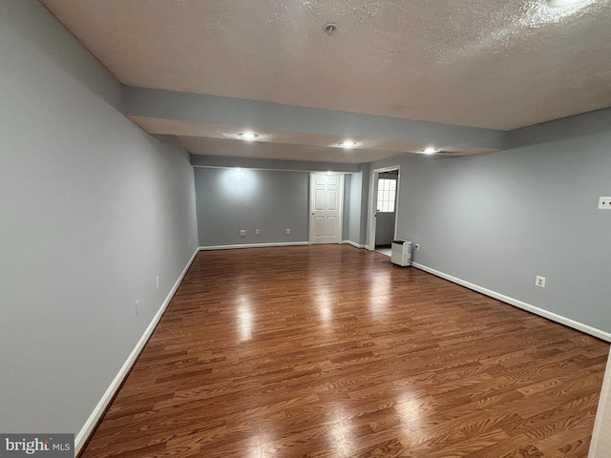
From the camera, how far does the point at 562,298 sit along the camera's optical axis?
8.59ft

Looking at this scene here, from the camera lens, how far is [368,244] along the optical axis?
20.5 feet

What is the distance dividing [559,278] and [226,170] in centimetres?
599

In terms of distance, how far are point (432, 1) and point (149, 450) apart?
2.56 meters

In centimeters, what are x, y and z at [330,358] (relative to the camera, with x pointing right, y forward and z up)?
(21, 203, -110)

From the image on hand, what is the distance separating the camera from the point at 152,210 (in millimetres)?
2428

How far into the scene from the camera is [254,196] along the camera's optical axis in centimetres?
610

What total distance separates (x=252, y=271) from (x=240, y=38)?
3.61 meters

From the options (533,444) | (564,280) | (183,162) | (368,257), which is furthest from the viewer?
(368,257)

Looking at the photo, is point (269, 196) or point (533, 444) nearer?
point (533, 444)

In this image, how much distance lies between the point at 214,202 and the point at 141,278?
3.95m

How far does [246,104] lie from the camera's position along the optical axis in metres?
2.16

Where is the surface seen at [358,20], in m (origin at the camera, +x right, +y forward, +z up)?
(0.25, 1.15, 1.00)

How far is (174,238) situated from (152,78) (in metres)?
2.11

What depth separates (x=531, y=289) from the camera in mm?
2896

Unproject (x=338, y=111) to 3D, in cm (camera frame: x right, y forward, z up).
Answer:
(33, 244, 120)

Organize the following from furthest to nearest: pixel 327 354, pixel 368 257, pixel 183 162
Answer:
pixel 368 257 → pixel 183 162 → pixel 327 354

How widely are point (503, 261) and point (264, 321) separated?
3161 mm

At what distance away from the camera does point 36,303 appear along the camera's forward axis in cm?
100

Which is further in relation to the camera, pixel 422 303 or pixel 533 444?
pixel 422 303

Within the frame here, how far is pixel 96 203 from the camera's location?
1.46 metres

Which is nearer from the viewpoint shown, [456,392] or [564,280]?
[456,392]

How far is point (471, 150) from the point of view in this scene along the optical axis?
126 inches
